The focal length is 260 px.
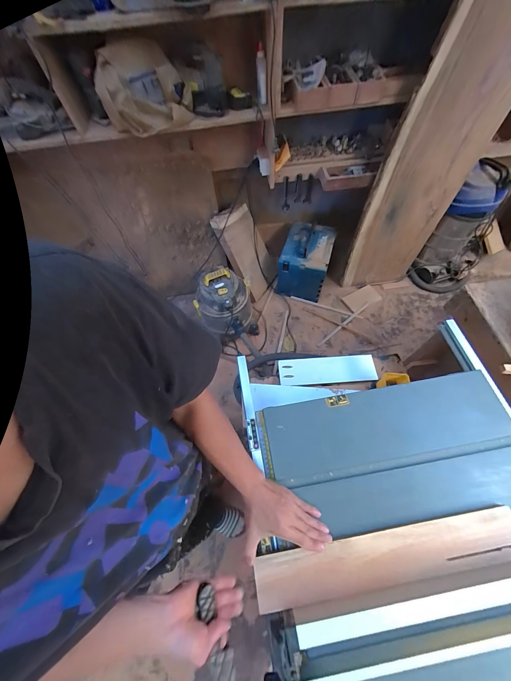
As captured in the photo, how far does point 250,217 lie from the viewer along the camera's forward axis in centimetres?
174.8

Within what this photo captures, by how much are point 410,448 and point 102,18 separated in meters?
1.529

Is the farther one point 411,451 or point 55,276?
point 411,451

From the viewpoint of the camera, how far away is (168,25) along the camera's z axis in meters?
0.935

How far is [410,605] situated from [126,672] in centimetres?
148.3

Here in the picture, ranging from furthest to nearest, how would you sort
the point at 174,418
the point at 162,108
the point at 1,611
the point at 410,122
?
1. the point at 410,122
2. the point at 162,108
3. the point at 174,418
4. the point at 1,611

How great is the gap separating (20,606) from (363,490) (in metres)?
0.545

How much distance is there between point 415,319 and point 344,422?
155.0 cm

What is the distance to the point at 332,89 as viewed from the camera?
1.096 meters

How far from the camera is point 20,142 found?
1.084m

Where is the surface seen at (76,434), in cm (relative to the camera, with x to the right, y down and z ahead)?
(-14.1, 7.4, 20.5)

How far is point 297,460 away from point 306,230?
1.644 metres

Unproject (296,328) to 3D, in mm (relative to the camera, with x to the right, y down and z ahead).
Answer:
(280, -84, 1789)

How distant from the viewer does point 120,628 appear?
0.337 m

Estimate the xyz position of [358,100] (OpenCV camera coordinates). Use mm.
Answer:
(457, -1064, 1156)

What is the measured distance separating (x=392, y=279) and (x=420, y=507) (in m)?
1.851

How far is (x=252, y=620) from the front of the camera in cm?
111.4

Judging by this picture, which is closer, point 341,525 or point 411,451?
point 341,525

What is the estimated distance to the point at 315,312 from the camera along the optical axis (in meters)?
1.842

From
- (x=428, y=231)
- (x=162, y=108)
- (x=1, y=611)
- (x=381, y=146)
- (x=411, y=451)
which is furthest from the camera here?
(x=428, y=231)

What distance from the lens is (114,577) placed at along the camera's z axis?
29.7 cm

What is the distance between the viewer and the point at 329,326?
1.806 metres

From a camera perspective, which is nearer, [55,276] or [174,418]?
[55,276]
